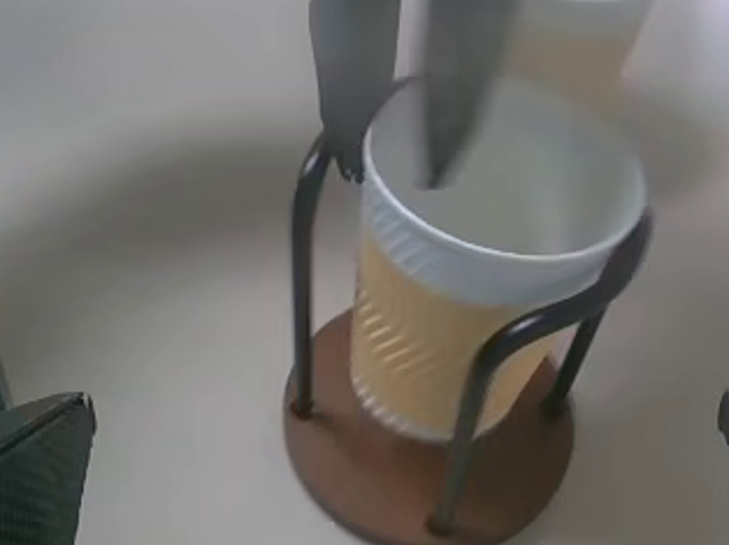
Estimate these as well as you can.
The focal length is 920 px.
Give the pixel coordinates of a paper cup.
(486, 279)
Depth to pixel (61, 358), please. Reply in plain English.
The camera sees pixel (61, 358) at a depth of 13.4 inches.
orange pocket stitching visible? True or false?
False
